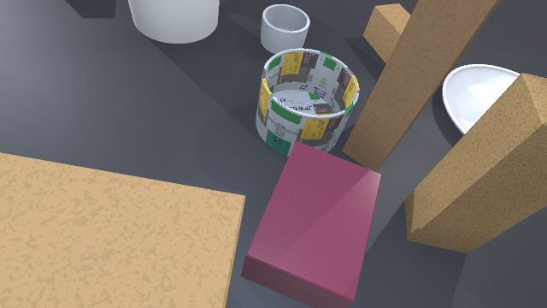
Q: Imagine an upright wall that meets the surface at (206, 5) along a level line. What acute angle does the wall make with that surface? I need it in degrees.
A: 3
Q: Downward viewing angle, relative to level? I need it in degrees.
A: 53
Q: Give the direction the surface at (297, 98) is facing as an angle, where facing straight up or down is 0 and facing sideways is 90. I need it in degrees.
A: 0
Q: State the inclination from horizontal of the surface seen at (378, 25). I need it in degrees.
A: 90
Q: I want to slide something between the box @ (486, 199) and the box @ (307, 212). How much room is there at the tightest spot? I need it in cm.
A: 3.2
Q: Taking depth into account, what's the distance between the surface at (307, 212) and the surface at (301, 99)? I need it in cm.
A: 12.9
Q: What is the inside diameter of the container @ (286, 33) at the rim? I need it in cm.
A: 4.1
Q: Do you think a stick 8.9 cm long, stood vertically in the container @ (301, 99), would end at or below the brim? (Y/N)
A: N
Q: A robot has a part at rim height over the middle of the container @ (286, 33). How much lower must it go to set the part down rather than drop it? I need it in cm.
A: 2.5
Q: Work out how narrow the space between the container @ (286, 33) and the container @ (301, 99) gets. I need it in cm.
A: 5.1
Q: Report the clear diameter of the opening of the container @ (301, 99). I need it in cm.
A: 6.9
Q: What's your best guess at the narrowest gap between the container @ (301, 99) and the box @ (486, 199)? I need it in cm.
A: 6.8
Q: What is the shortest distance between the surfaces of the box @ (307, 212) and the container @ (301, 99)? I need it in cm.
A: 1.3
